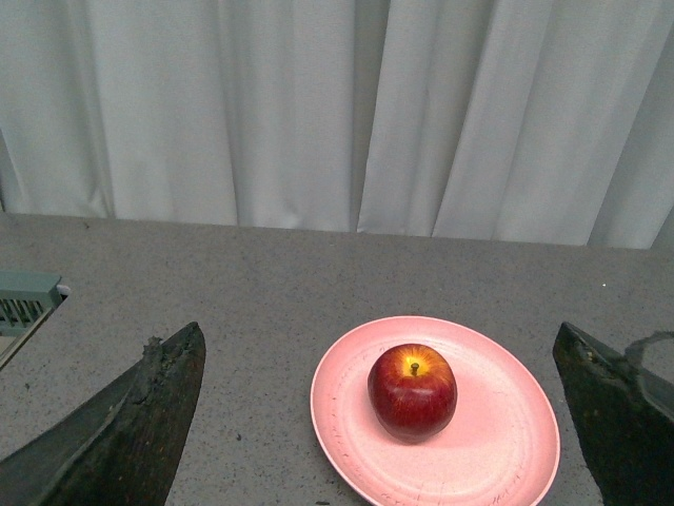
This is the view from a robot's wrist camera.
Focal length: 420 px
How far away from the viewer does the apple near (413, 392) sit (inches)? 13.6 in
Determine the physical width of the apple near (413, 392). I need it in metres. 0.075 m
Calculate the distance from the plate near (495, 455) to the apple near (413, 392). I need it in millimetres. 107 mm
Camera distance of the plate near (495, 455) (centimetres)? 37.3 cm
